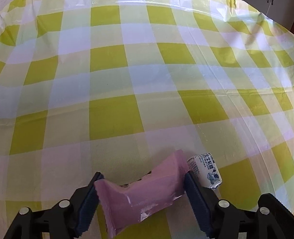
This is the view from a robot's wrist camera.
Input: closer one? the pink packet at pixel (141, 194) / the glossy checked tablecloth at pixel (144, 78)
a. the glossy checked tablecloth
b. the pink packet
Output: b
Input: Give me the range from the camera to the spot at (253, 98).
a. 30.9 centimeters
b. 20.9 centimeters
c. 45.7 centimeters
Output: b
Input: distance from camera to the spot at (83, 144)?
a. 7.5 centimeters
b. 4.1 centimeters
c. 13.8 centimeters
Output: c
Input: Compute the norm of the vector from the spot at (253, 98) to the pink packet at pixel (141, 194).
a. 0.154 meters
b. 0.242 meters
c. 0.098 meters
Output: b
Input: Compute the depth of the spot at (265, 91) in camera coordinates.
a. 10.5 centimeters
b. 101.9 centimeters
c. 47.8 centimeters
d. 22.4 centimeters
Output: d
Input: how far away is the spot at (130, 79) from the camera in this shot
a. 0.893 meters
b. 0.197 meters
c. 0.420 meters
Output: b
